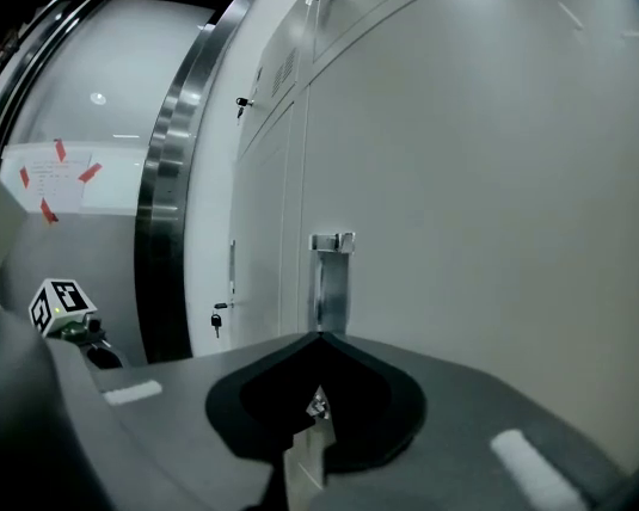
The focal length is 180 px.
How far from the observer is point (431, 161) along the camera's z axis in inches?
2.25

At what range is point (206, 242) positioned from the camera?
1.287ft

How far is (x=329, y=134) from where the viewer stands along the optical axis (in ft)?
0.354

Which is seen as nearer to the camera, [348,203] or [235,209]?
[348,203]

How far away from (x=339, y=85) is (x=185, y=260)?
43.8 cm

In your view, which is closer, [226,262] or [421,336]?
[421,336]

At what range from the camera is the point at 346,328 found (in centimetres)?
9.6

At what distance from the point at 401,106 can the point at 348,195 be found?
53 millimetres

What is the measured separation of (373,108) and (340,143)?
0.029m

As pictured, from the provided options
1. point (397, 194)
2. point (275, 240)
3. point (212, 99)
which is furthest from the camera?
point (212, 99)

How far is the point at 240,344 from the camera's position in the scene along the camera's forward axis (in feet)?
1.055

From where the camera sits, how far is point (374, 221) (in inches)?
3.19

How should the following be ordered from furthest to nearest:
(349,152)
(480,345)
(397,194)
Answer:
(349,152) > (397,194) > (480,345)

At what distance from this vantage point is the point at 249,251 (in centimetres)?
25.4

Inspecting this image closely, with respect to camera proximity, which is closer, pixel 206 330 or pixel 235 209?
pixel 235 209

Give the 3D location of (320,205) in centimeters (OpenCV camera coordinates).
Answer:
(0.1, -3.2, 11.4)

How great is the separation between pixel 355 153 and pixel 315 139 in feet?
0.163

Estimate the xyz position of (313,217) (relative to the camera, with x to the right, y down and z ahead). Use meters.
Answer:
(-0.004, -0.025, 0.119)

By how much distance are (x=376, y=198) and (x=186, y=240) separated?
436 mm

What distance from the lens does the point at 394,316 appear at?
7.2cm

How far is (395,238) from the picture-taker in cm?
7.2

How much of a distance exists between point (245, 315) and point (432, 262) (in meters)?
0.287

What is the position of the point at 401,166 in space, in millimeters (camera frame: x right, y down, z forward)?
(35, -38, 68)
